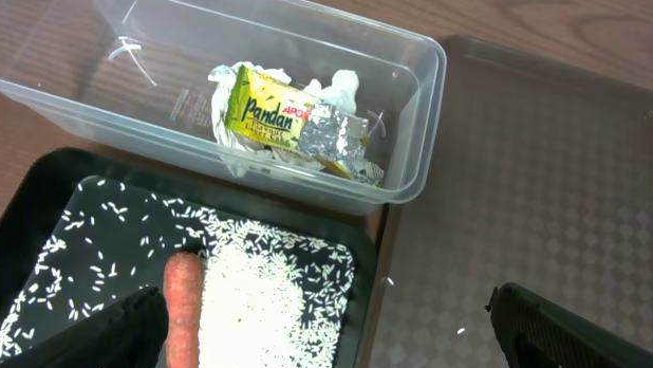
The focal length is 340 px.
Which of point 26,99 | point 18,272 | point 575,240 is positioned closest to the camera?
point 26,99

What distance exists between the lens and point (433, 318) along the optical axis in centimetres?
28.5

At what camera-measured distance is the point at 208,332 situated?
10.29 inches

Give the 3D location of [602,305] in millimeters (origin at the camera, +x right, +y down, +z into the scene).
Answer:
(244, 107, 300)

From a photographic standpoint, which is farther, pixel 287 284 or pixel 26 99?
pixel 287 284

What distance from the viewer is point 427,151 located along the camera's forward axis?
22.5cm

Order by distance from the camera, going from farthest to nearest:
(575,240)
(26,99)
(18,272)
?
1. (575,240)
2. (18,272)
3. (26,99)

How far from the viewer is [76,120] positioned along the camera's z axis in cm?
24.4

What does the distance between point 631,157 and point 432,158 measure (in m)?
0.213

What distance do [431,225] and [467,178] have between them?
61mm

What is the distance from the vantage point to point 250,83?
0.275m

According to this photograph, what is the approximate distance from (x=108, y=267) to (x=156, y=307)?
223mm

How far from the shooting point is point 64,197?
11.16 inches

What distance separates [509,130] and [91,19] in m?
0.410

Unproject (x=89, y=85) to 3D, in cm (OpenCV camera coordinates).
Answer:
(-22.6, -9.4, 32.4)

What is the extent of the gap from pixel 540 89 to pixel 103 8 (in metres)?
0.439

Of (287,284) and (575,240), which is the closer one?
(287,284)

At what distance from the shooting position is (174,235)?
0.937 ft

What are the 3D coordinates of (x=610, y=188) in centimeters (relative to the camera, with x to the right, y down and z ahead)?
(28.1, 0.5, 33.6)

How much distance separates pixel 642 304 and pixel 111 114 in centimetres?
45.3

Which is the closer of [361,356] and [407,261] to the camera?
[361,356]

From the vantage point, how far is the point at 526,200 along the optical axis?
0.325 metres

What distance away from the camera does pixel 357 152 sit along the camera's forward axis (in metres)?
0.296
